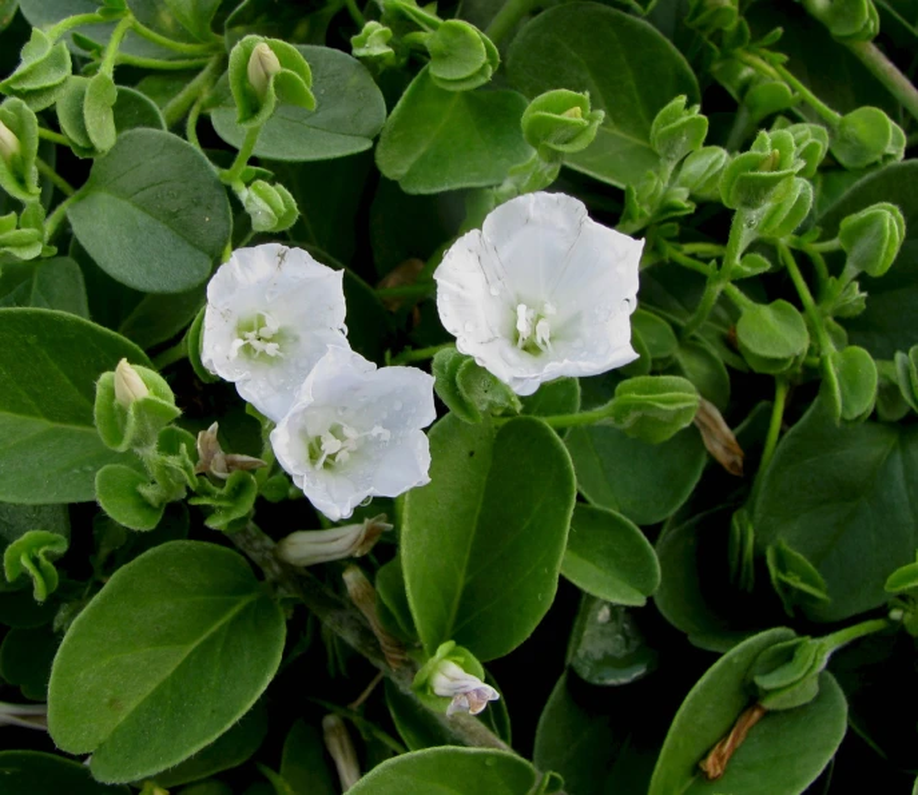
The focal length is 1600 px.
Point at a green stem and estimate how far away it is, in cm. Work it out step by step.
Location: (806, 299)
Edge pixels: (779, 241), (829, 353)
Size in the image = √((829 − 779)² + (353 − 241)²) = 123 px
Actual size ≈ 1.5 cm
Depth = focal length × actual size ÷ size in the image = 1600 × 1.5 ÷ 123 = 19.5 cm
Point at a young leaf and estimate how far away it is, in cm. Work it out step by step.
Location: (163, 659)
Edge pixels: (72, 752), (249, 568)
Size in the image = √((249 − 72)² + (752 − 568)²) = 255 px
Actual size ≈ 2.8 cm
Depth = focal length × actual size ÷ size in the image = 1600 × 2.8 ÷ 255 = 17.6 cm
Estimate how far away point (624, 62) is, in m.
0.21
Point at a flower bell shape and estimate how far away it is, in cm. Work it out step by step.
Location: (541, 291)
Edge pixels: (437, 286), (635, 297)
Size in the image = √((635 − 437)² + (297 − 286)²) = 198 px
Actual size ≈ 2.1 cm
Depth = focal length × actual size ÷ size in the image = 1600 × 2.1 ÷ 198 = 17.0 cm
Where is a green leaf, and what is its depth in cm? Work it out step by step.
Location: (487, 533)
Edge pixels: (465, 646), (511, 421)
Size in the image = √((511 − 465)² + (646 − 421)²) = 230 px
Actual size ≈ 2.5 cm
Depth = focal length × actual size ÷ size in the image = 1600 × 2.5 ÷ 230 = 17.4 cm
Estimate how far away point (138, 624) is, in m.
0.17
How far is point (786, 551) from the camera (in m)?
0.20
